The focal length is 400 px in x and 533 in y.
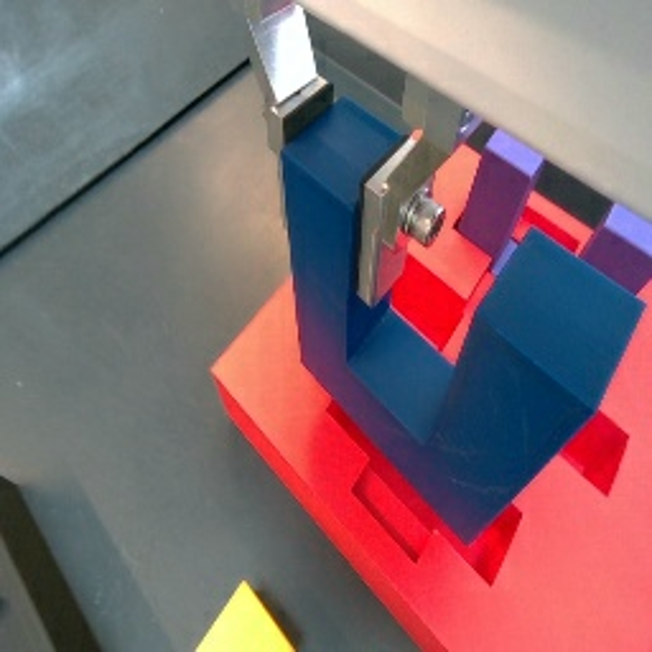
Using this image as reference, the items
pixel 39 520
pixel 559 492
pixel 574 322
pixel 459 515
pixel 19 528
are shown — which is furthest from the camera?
pixel 39 520

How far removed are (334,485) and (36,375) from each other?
0.234 metres

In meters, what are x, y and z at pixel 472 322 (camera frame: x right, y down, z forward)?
(0.040, -0.001, 0.103)

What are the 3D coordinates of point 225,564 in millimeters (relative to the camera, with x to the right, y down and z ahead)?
(-57, 109, 239)

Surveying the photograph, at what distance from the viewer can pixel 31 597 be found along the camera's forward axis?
0.633 feet

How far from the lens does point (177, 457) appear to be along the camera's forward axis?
0.872 ft

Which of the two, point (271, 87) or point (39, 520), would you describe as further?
point (39, 520)

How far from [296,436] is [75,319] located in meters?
0.207

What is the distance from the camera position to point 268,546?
0.798 feet

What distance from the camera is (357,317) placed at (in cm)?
15.9

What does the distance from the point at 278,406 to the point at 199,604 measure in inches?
3.97

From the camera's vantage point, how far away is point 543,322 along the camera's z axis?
0.321 feet

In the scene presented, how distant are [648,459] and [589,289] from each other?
0.165m

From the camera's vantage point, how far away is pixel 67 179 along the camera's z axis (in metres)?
0.350

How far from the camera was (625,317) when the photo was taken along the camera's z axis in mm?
96

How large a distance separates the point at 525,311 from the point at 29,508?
297mm

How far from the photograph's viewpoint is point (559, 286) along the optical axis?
10.2cm

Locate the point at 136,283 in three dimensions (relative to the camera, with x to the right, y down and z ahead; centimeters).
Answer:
(-14.9, -2.5, 32.2)

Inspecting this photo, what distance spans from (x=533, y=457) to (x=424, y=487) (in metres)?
0.075

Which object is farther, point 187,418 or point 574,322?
point 187,418

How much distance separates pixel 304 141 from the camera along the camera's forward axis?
5.13 inches

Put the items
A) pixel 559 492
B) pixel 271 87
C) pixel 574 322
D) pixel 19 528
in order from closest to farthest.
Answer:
pixel 574 322
pixel 271 87
pixel 559 492
pixel 19 528
